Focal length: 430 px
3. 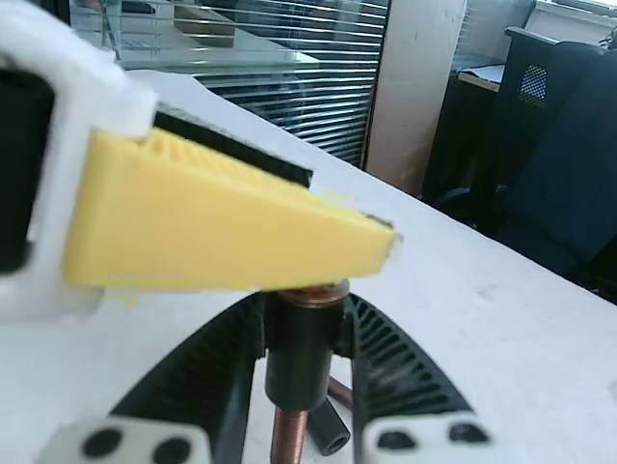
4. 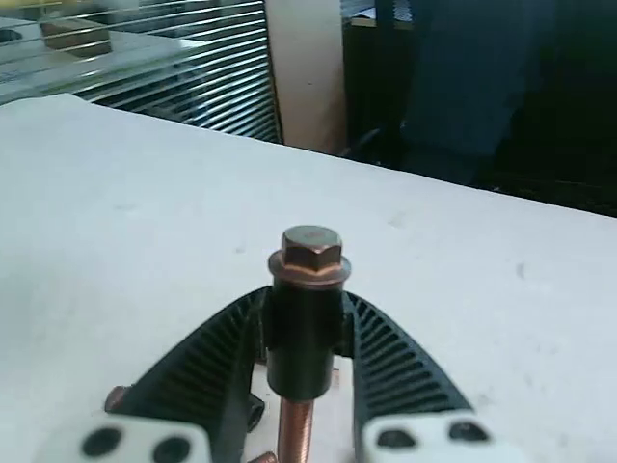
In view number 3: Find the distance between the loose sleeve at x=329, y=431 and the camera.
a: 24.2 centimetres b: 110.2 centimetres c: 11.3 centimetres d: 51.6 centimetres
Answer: a
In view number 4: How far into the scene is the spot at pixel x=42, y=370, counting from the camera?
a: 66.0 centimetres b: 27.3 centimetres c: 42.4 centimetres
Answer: b
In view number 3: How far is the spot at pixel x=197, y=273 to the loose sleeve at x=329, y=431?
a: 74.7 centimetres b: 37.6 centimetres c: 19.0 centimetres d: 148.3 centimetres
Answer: c
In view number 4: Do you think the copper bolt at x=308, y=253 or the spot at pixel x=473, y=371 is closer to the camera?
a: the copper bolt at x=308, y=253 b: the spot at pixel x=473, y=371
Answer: a
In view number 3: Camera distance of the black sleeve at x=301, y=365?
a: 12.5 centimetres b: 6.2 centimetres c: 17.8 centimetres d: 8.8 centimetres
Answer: a
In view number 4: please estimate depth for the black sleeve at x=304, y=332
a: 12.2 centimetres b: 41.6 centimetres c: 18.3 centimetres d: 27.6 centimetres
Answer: a
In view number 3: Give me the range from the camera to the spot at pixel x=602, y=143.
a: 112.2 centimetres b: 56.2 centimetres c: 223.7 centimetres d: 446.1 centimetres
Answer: b
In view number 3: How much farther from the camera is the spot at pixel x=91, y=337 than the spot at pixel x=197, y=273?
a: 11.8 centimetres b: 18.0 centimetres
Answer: b
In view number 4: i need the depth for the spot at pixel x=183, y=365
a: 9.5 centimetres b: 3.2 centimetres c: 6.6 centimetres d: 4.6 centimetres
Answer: a
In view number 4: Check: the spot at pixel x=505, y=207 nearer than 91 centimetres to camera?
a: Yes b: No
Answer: a
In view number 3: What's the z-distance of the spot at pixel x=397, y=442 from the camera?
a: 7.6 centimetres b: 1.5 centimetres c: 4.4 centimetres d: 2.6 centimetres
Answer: a
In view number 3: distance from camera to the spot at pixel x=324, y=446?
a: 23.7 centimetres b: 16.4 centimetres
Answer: a
